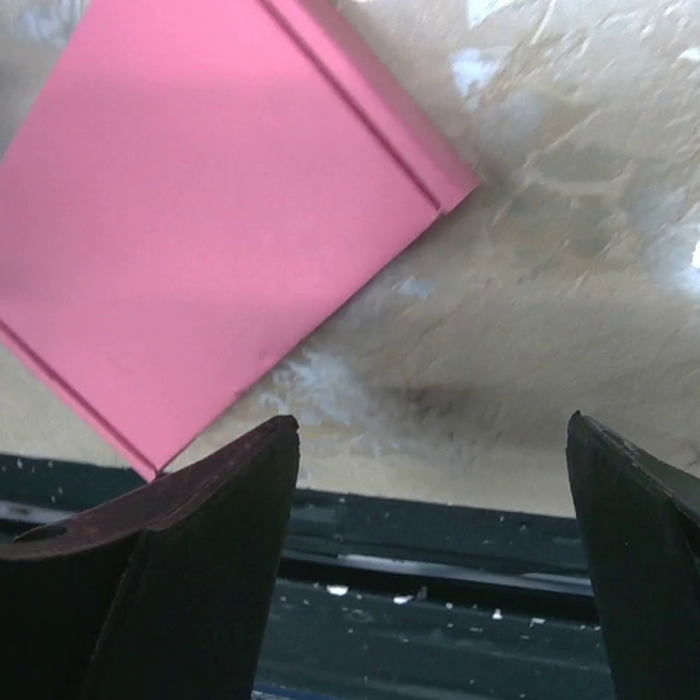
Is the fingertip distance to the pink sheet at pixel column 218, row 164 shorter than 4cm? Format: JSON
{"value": false}
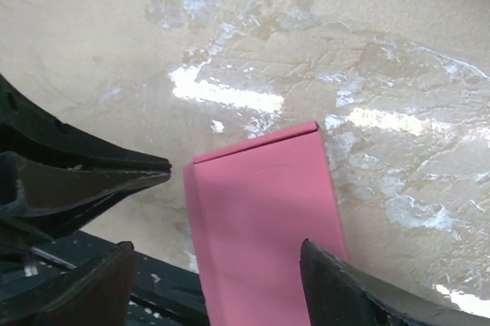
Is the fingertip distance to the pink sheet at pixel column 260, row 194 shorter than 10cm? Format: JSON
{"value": true}
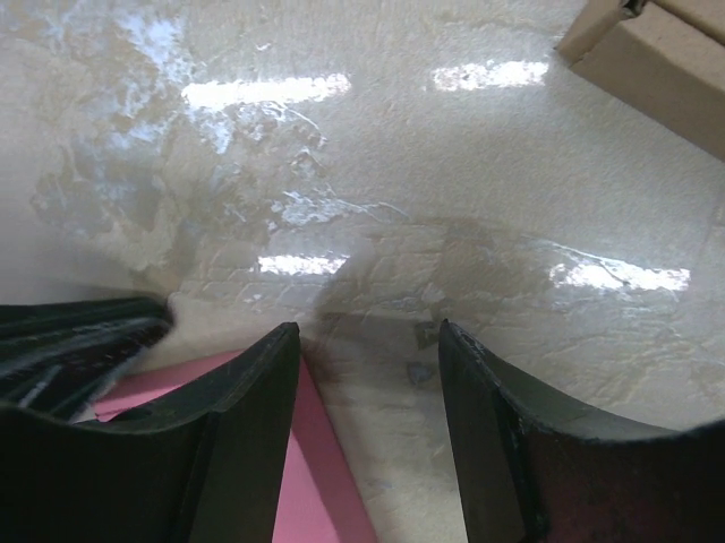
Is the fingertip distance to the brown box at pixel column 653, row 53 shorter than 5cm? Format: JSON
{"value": false}
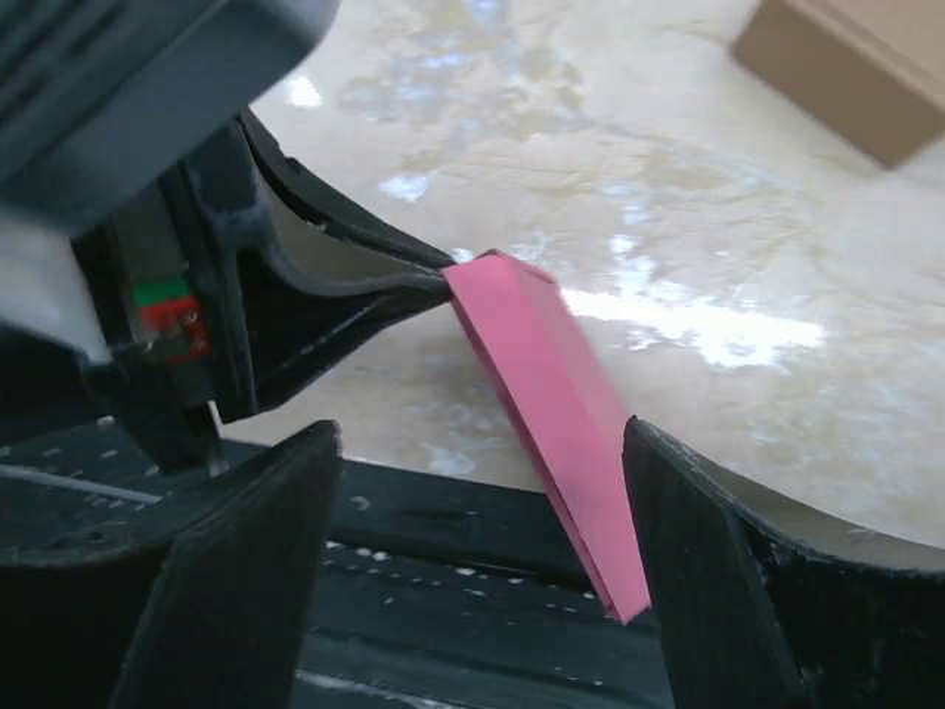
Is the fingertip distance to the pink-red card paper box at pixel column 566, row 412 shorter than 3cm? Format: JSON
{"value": false}
